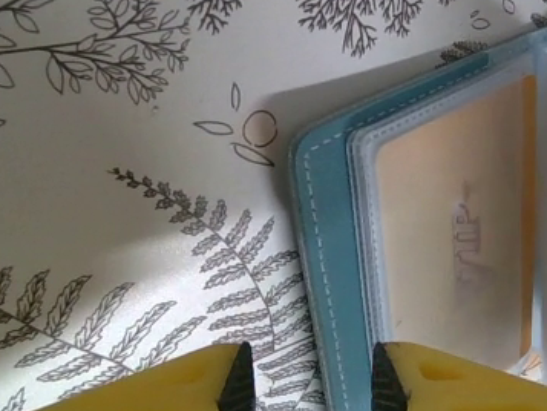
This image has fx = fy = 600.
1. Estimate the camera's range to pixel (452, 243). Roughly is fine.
Depth: 14 cm.
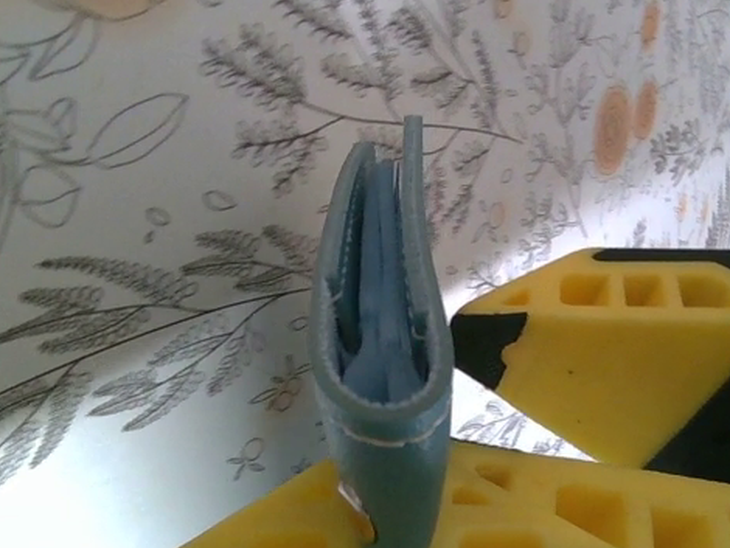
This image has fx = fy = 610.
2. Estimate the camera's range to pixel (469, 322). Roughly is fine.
Depth: 12 cm.
